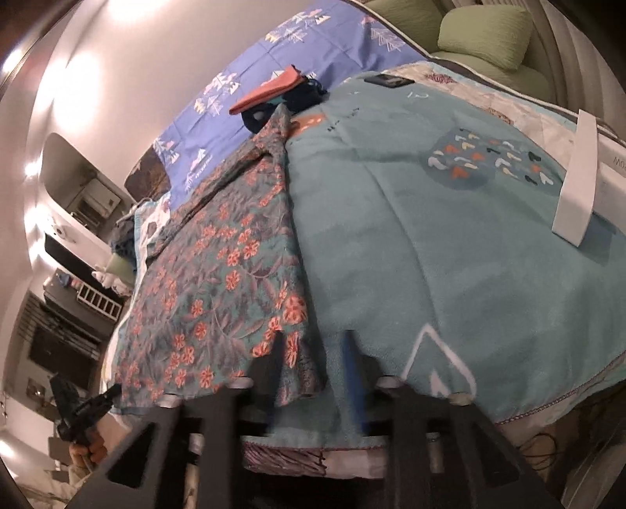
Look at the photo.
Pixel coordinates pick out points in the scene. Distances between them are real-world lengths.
### How far is the point at (506, 367) located from the point at (433, 351)?
40 mm or so.

### How far is the point at (476, 369) located from the point at (322, 288)?
101 mm or so.

### How far is the point at (426, 336) located from the point at (439, 354)?
12 mm or so.

### the depth at the point at (433, 351)?
It's about 103 mm away.

### Where along the depth axis is the point at (506, 367), counting from the camera?
Looks like 81 mm.

### What distance is the point at (426, 336) from the camera at?
It's roughly 109 mm from the lens.

### quick q: the point at (439, 354) under 200 mm from the cam? Write 1 for yes and 0 for no.
1

### How far into the scene is the point at (476, 369), counting from the camera?
The camera is 89 mm from the point at (476, 369).

